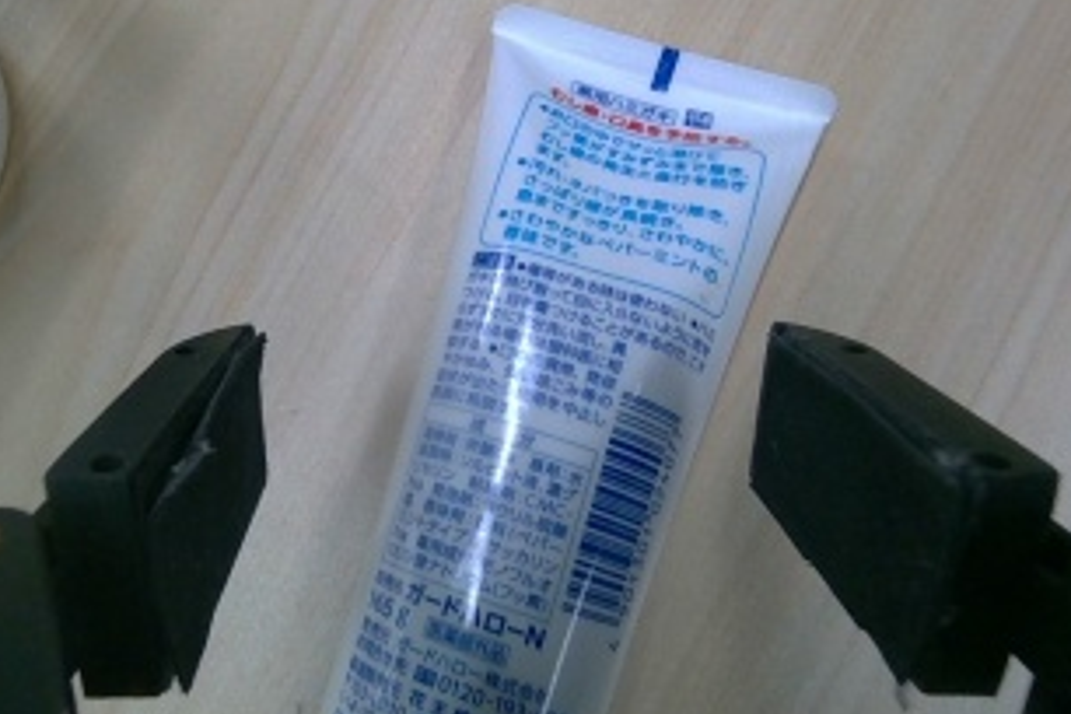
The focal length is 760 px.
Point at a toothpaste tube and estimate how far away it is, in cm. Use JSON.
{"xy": [645, 145], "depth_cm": 13.1}
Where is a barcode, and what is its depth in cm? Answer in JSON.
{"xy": [645, 432], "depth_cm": 10.9}
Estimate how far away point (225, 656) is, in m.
0.140
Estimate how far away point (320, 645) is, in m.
0.138
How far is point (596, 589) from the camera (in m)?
0.103
